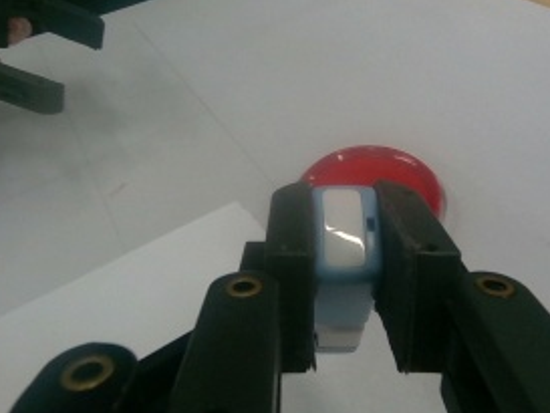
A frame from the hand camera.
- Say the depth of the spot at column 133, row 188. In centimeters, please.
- ~28.3 centimeters
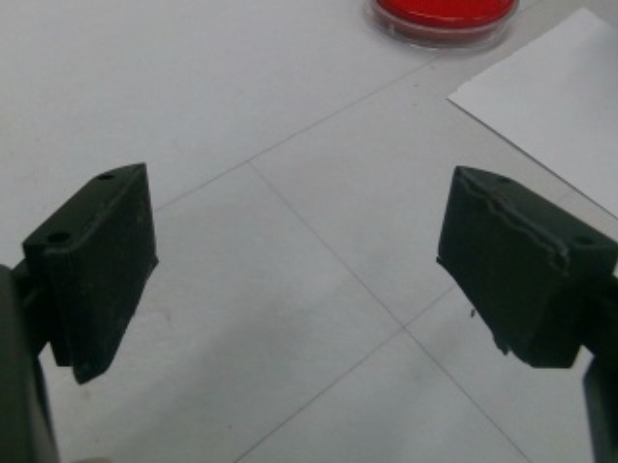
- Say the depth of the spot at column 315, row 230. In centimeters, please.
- ~16.1 centimeters
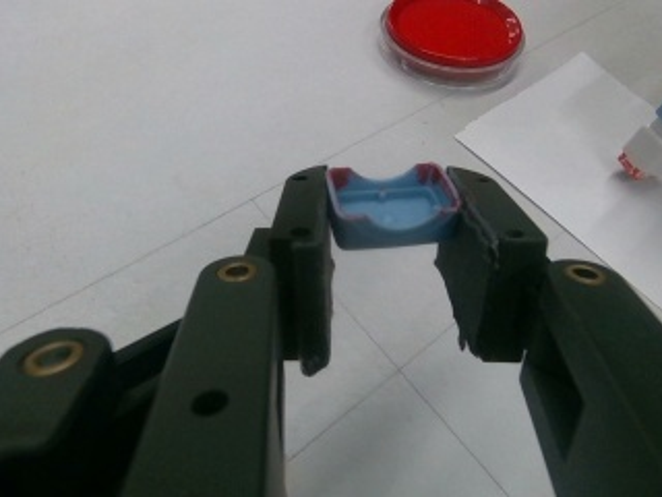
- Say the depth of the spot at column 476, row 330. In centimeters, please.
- ~8.2 centimeters
